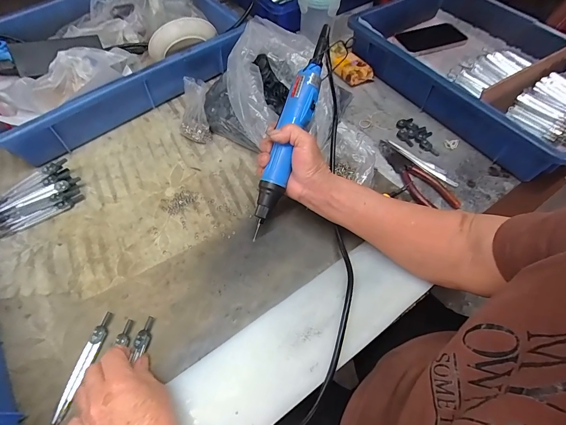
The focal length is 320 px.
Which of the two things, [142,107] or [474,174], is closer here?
[474,174]

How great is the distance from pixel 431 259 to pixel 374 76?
380 millimetres

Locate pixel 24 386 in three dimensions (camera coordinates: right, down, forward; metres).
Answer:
(-0.270, 0.182, 0.329)

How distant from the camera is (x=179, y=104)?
0.557 m

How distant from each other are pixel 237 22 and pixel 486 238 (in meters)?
0.522

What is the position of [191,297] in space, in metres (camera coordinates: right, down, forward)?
(-0.110, 0.103, 0.383)

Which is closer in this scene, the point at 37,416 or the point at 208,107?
the point at 37,416

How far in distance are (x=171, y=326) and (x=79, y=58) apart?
39.8cm

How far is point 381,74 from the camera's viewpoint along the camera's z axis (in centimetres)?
57.7

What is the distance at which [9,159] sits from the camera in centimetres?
48.0

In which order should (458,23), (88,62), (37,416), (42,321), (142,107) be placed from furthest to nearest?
(458,23)
(142,107)
(88,62)
(42,321)
(37,416)

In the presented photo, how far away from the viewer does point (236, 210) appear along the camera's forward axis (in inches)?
17.66

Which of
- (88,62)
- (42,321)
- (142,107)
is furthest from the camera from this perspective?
(142,107)

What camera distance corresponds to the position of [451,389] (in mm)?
261

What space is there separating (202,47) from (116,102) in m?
0.163

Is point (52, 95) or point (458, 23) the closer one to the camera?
point (52, 95)

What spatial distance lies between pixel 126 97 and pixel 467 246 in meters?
0.519

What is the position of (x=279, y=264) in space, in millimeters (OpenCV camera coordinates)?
(-4, 67, 408)

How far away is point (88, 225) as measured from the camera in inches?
17.00

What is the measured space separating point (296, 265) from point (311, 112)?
0.196 metres

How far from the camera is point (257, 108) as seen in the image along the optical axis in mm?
460

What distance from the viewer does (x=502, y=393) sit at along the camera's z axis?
0.208 m

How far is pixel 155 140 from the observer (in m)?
0.515
